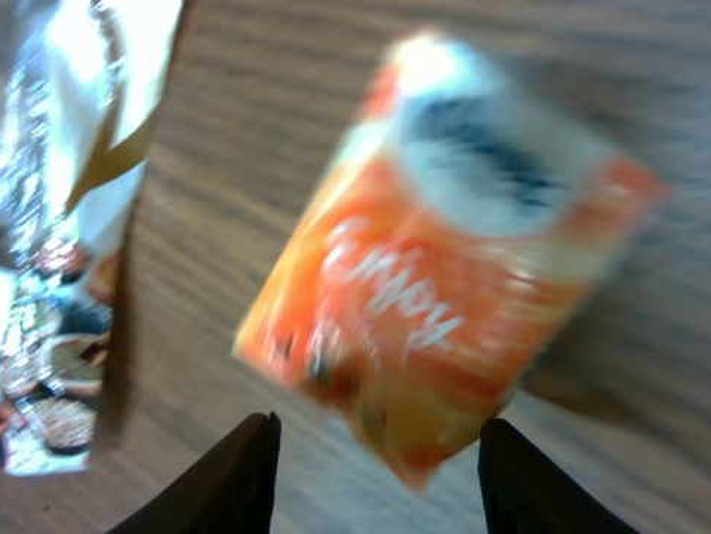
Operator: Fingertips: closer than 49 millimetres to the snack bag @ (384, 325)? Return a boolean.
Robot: True
